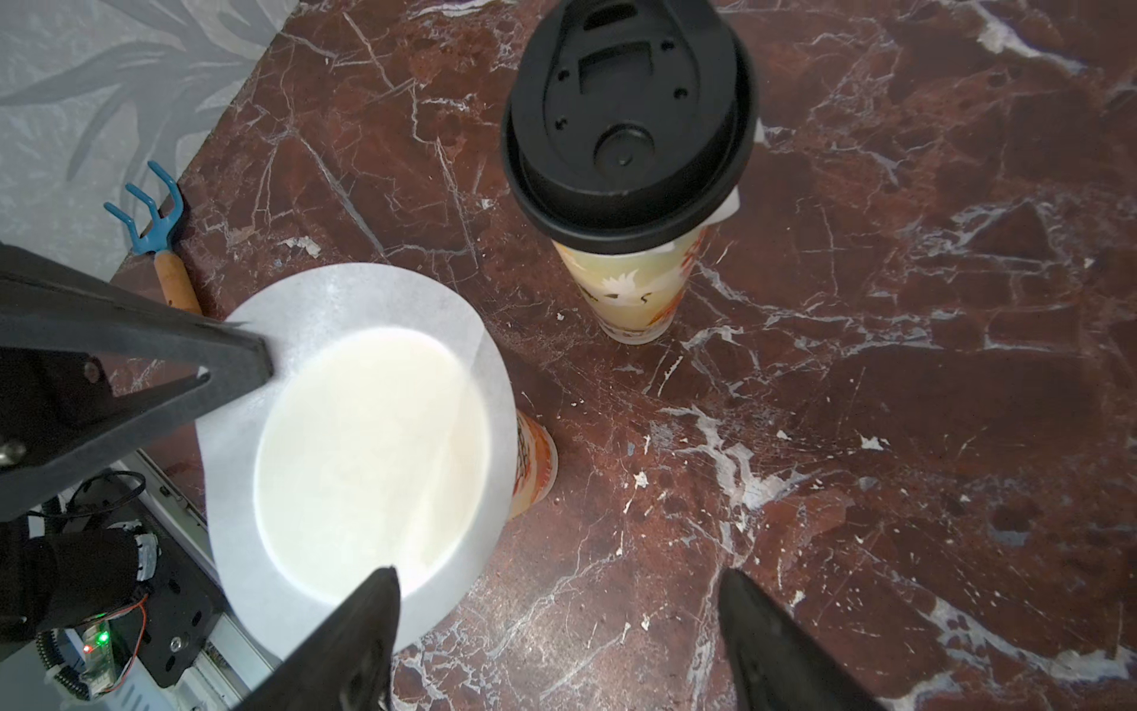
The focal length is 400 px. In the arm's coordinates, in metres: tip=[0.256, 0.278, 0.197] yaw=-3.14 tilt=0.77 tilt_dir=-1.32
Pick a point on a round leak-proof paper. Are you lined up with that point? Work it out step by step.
Round leak-proof paper: pixel (364, 448)
Where the gripper would land, going straight down: (622, 518)
Error right in the image ≈ -0.073 m
Error up in the image ≈ 0.031 m
Image right, in the arm's axes = (cos(yaw), sin(yaw)) = (cos(-3.14), sin(-3.14)) = (-1.000, -0.002)
Image up, in the arm's axes = (-sin(yaw), cos(yaw)) = (0.002, -1.000)
Move = error right × image right + error up × image up = -0.073 × (-1.000, -0.002) + 0.031 × (0.002, -1.000) = (0.073, -0.031) m
Goal = tip + move = (0.256, 0.278) + (0.073, -0.031) = (0.329, 0.247) m
Length of the move = √(0.073² + (-0.031)²) = 0.079 m
Lined up (within 0.02 m)? 0.079 ≥ 0.02, so no
